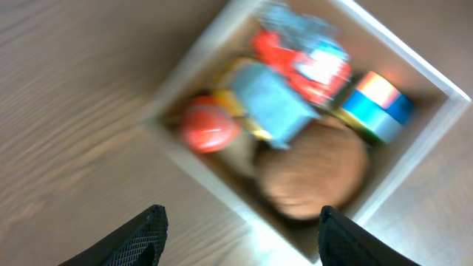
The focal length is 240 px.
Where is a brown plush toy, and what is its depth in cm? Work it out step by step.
Pixel: (311, 174)
Edges: (294, 138), (336, 205)
Apparent size = √((336 − 294)² + (205 − 138)²) = 79 px
Real size ≈ 7.4 cm
Depth = focal length × real size ÷ apparent size = 240 × 7.4 ÷ 79 = 22.5 cm
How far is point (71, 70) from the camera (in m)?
0.30
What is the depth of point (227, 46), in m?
0.22
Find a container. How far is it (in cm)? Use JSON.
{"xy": [381, 55], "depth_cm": 22.9}
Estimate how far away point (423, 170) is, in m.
0.29
